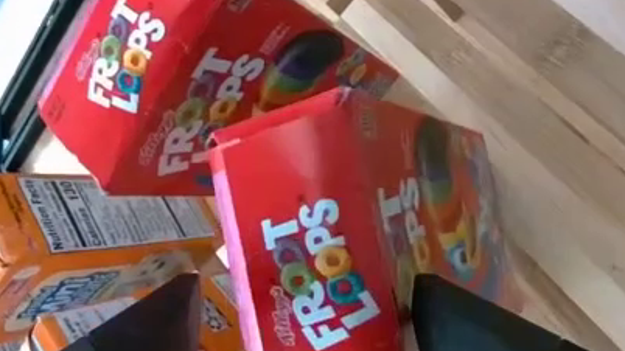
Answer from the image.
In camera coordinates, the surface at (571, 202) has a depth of 19.4 cm.
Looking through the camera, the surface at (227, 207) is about 10.8 cm away.
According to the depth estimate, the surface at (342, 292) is 10.0 cm from the camera.
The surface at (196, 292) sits 9.4 cm from the camera.
